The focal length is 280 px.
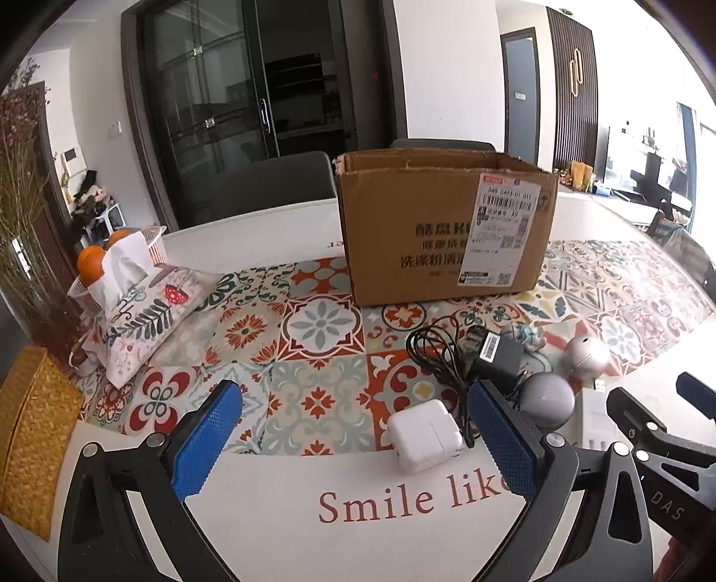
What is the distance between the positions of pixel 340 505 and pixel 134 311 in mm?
318

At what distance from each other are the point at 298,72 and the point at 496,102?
1.23 meters

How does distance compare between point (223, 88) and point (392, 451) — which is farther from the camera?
point (223, 88)

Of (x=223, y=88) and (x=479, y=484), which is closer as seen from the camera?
(x=479, y=484)

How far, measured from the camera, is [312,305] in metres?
0.33

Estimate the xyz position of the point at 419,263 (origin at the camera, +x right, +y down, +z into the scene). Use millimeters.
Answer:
(65, -41, 274)

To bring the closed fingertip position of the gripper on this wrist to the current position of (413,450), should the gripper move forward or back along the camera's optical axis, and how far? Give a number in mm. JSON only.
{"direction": "forward", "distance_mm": 30}

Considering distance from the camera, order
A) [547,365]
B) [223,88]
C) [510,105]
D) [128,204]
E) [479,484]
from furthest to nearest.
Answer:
[510,105] → [128,204] → [223,88] → [547,365] → [479,484]

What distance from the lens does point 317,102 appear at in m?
1.44

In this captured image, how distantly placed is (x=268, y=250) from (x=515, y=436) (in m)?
0.46

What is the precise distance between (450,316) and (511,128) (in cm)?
388.7

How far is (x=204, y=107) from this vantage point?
110.0 centimetres

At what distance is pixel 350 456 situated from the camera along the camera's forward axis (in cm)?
18.8

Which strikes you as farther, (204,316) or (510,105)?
(510,105)

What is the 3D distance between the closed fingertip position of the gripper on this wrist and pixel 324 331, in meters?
0.17

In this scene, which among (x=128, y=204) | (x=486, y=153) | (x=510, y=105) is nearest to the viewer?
(x=486, y=153)

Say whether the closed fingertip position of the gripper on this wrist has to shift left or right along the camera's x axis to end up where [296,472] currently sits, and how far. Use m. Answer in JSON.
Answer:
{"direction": "left", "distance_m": 0.044}

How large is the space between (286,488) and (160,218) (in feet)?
6.07

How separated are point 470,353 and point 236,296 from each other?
0.31 m

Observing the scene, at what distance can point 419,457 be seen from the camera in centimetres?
15.7

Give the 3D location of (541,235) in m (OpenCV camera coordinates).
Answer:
(0.207, -0.077, 0.248)

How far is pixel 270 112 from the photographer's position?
3.872 ft

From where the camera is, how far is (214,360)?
0.907ft

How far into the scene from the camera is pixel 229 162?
1.35 metres

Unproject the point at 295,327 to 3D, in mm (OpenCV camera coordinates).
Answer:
(-67, 26, 304)

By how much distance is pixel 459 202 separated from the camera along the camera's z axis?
22.9 centimetres

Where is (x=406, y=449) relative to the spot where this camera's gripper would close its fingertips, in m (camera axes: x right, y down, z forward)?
(0.034, 0.061, 0.032)
